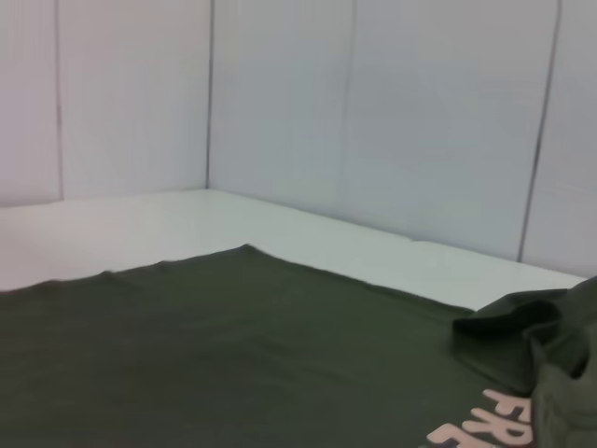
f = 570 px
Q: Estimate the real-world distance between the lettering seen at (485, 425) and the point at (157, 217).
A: Close to 76.5 cm.
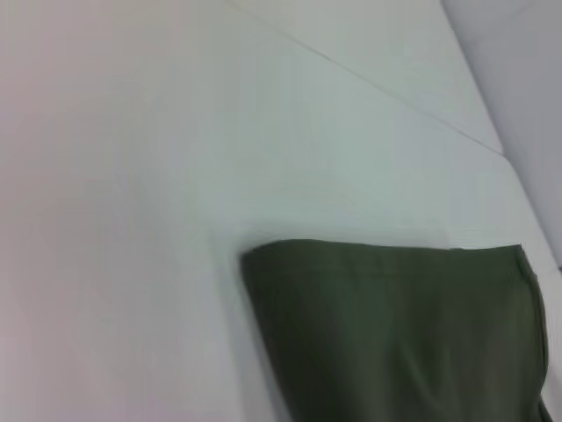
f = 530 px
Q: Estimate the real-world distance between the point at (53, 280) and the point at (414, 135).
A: Close to 43.9 cm.
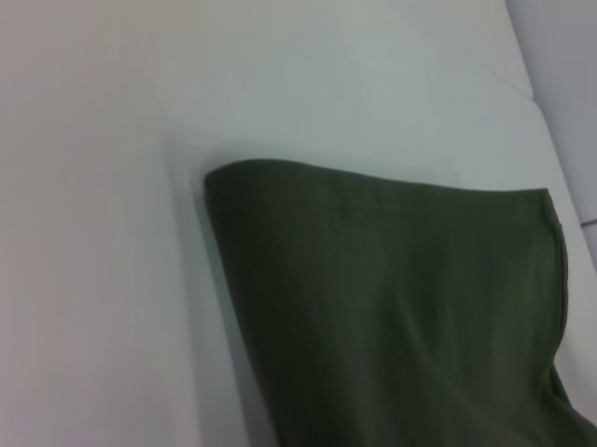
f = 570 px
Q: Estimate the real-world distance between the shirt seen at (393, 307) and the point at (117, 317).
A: Close to 16.2 cm.
